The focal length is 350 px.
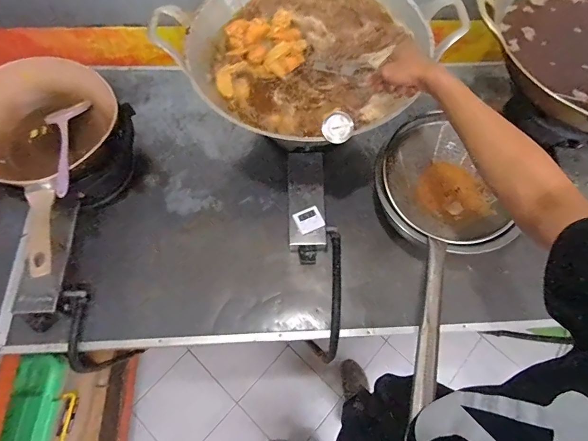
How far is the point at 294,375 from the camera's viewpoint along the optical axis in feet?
4.698

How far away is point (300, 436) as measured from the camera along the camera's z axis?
52.89 inches

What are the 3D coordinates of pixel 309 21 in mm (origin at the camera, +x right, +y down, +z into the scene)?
(36, -448, 778)

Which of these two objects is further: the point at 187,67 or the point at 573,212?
the point at 187,67

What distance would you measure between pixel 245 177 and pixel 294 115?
0.835ft

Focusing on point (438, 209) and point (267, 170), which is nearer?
point (438, 209)

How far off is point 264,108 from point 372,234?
38.2 cm

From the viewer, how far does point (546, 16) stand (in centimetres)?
79.3

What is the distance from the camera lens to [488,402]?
0.340 m

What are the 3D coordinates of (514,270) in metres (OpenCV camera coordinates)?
(0.504, 0.115, 0.769)

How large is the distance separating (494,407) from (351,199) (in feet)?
1.869

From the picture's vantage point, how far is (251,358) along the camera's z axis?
1.432 metres

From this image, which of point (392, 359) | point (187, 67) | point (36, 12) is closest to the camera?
point (187, 67)

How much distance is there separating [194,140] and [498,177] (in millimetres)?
770

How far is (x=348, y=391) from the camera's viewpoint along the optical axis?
54.91 inches

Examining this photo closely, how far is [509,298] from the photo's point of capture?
30.05 inches

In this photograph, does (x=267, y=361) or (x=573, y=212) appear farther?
(x=267, y=361)

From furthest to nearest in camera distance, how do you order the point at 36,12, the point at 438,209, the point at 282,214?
the point at 36,12 > the point at 282,214 > the point at 438,209

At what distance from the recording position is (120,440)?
4.118 feet

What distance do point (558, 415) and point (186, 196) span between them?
812 mm

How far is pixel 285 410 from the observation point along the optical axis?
138.3 cm

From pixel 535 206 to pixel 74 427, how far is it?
1372 mm

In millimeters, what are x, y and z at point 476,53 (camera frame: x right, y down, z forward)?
(628, -574, 1162)
